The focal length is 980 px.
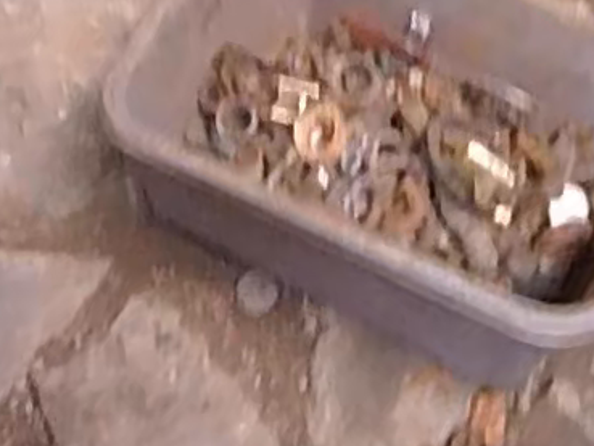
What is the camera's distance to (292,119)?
66.3 centimetres

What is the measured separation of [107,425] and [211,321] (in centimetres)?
10.5

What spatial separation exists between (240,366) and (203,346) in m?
0.03

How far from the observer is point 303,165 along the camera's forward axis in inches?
25.32

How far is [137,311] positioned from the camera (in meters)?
0.63

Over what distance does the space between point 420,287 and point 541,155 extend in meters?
0.22

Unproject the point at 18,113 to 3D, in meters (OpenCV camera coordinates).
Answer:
(-0.201, -0.078, 0.708)

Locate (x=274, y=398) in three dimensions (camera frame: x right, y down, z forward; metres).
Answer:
(-0.015, 0.115, 0.636)

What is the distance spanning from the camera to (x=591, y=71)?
686 mm

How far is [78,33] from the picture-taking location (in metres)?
0.75

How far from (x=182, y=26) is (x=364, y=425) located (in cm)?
27.9

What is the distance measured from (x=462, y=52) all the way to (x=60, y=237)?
0.31 meters

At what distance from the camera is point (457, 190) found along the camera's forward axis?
0.63 metres

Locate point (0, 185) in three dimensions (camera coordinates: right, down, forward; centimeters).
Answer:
(-20.8, -2.5, 68.3)

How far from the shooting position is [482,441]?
1.999 ft

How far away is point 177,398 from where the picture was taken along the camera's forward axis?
60.2cm

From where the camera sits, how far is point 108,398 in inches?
23.44
